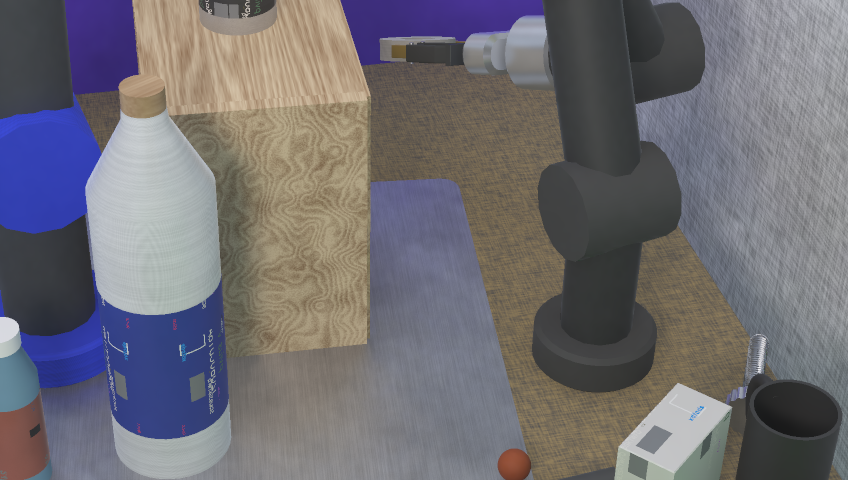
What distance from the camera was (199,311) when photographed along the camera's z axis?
3.737 ft

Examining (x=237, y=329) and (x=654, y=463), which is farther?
(x=237, y=329)

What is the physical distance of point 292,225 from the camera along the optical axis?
4.152ft

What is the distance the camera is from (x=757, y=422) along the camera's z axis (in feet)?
3.777

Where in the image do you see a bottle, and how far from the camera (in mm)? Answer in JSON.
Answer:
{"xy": [159, 290], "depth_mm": 1112}

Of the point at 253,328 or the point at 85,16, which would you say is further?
the point at 85,16

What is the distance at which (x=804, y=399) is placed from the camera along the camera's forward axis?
119.2 cm

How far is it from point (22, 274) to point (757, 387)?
0.566 metres

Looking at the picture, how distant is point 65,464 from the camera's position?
1224 millimetres

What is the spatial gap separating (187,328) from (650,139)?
2.635 ft

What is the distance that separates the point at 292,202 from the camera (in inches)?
49.34

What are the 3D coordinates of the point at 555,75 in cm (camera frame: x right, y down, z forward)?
(9.8, -12.3, 122.2)

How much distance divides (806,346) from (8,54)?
29.69 inches

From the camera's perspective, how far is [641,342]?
1.304m

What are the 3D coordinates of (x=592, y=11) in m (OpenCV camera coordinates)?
(0.123, -0.166, 1.189)

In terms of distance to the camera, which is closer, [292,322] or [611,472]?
[611,472]

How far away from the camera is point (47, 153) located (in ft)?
3.877

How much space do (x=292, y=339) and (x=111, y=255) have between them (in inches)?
10.24
